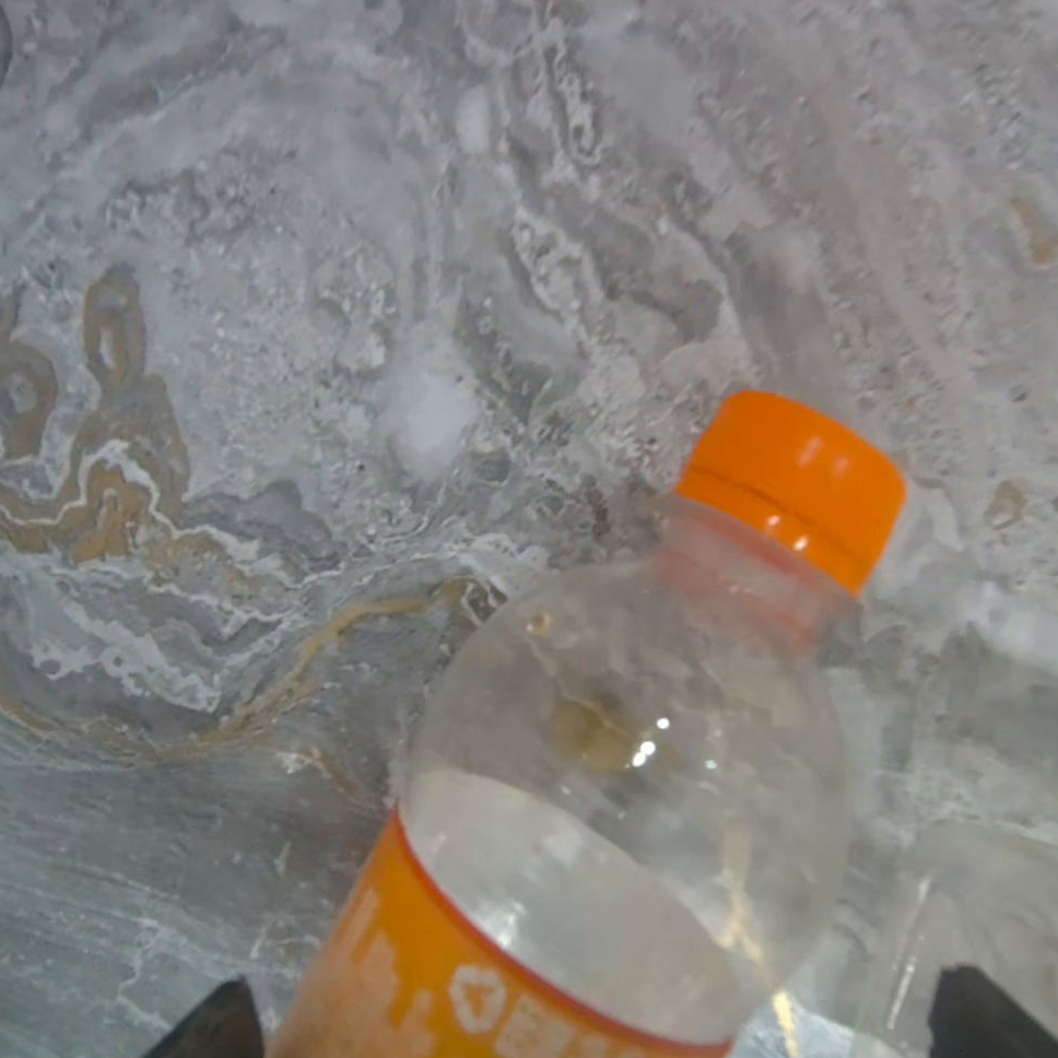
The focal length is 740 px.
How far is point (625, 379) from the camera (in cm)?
13.5
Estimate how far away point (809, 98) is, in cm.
13.3
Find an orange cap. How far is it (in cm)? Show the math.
Location: (782, 469)
Endpoints: (705, 429), (889, 533)
Size in the image = sqrt((889 - 705)**2 + (533 - 429)**2) = 211 px
True size ~ 2.8 cm
Distance = focal length * true size / size in the image = 740 * 2.8 / 211 = 9.8 cm
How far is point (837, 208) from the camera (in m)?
0.135
